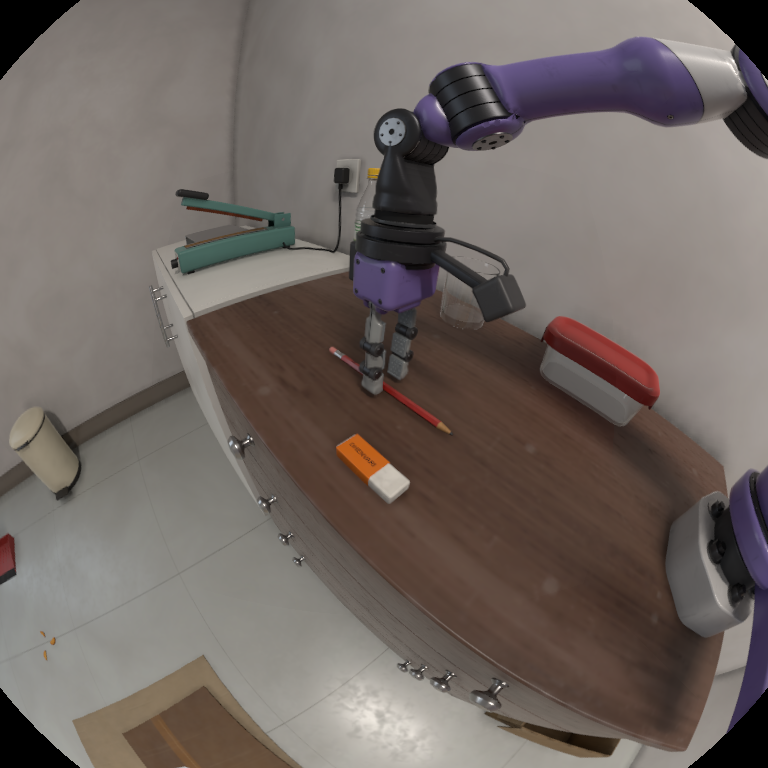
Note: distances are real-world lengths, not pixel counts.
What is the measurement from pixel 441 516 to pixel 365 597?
240mm

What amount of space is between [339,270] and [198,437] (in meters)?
1.060

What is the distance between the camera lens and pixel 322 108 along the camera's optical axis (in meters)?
0.515

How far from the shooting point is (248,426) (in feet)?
0.856

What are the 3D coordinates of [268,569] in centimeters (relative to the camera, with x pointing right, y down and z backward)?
(-37.8, 60.8, -78.4)

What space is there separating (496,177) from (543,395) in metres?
0.348

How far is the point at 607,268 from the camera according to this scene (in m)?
0.315

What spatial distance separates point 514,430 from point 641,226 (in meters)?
0.339

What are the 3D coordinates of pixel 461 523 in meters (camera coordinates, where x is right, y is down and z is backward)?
(0.057, 0.102, -0.195)

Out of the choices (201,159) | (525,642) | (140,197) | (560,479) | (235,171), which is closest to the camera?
(525,642)

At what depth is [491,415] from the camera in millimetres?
287

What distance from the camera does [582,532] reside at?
18.5cm

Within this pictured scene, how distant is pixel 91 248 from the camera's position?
685mm

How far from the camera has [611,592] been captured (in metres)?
0.139

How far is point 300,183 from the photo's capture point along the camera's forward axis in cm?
70.6

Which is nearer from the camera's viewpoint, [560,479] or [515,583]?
[515,583]

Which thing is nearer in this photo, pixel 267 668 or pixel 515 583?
pixel 515 583

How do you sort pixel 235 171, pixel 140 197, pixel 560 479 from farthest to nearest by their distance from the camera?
1. pixel 235 171
2. pixel 140 197
3. pixel 560 479

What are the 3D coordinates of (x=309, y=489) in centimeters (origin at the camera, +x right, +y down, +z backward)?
(-5.6, 7.9, -20.7)

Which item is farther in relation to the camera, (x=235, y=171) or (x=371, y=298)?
(x=235, y=171)

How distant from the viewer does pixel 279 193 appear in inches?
31.46

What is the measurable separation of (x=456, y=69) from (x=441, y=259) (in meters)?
0.130

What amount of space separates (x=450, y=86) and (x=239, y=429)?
1.551 ft
